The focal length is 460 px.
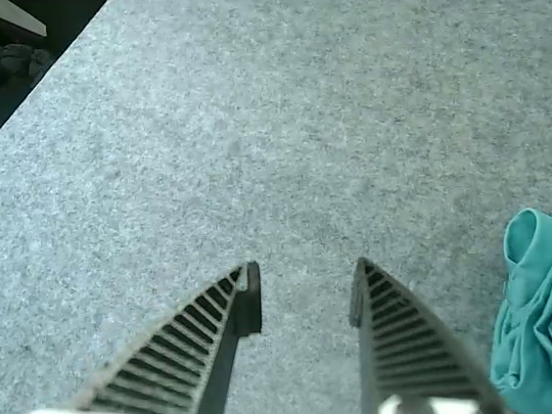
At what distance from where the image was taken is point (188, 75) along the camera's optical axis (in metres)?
0.406

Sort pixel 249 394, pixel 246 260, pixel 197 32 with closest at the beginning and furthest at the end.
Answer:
1. pixel 249 394
2. pixel 246 260
3. pixel 197 32

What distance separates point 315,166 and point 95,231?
0.590 feet

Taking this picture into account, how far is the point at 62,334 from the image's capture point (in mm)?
341

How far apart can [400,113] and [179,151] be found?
179 mm

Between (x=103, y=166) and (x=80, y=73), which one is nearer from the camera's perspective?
(x=103, y=166)

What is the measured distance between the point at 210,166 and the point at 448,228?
0.186 m

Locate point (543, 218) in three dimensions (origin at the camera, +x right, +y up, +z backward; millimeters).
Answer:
(161, -7, -275)

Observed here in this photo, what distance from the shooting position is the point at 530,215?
0.938 feet

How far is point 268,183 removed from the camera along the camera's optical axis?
1.161 feet

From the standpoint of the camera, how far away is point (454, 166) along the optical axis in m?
0.331

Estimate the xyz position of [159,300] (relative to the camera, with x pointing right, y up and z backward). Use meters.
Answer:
(-0.084, -0.067, -0.337)

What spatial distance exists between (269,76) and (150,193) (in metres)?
0.139

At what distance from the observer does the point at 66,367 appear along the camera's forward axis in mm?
332

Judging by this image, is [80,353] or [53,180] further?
[53,180]

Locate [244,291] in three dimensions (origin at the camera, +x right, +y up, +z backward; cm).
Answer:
(-0.8, -2.2, -12.2)

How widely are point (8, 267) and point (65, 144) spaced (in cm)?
11.0

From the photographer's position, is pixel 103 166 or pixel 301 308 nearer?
pixel 301 308

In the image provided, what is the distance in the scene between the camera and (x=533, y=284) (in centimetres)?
27.5

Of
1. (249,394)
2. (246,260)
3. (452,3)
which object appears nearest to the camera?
(249,394)

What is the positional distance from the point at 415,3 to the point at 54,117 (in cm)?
33.0

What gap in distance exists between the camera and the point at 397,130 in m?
0.350

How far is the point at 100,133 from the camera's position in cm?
40.1
